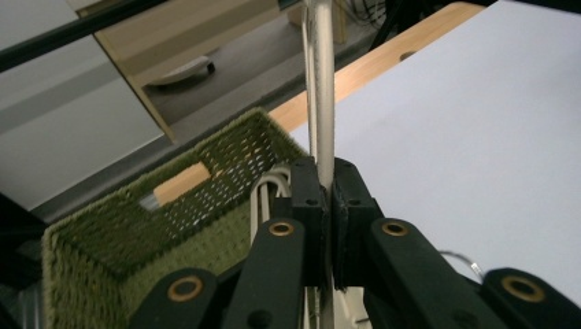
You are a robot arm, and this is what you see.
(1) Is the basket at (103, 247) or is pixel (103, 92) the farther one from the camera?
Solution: Pixel (103, 92).
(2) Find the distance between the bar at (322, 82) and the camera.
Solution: About 8.3 cm.
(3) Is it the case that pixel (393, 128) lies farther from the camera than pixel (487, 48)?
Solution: Nope.
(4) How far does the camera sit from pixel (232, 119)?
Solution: About 156.8 cm.
